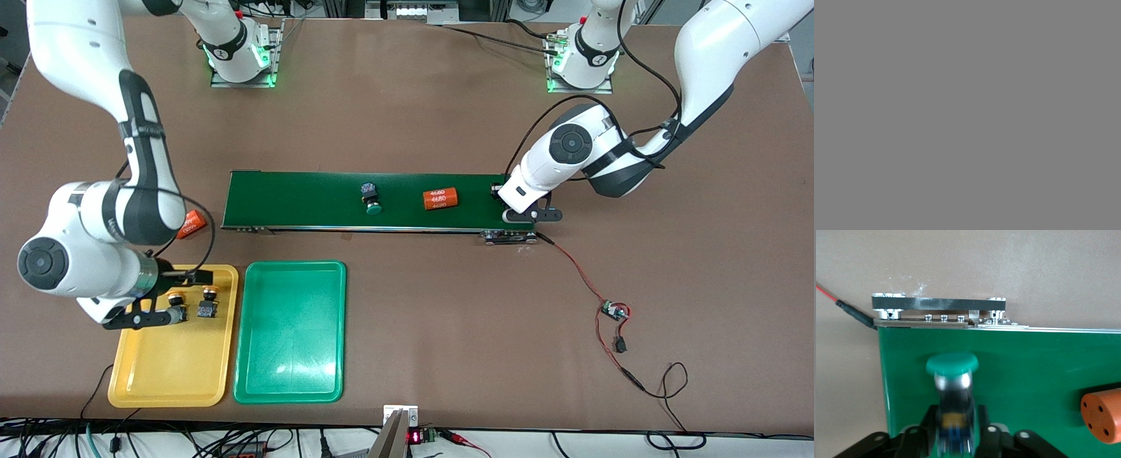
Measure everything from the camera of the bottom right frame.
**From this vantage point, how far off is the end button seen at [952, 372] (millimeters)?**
Roughly 138 millimeters from the viewpoint.

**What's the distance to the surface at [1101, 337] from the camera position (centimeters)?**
17.1 centimeters or so.

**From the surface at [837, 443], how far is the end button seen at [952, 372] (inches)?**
My estimate is 9.5 inches.

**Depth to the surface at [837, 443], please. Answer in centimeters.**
Roughly 25.8 centimeters.

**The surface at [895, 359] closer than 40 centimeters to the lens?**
yep

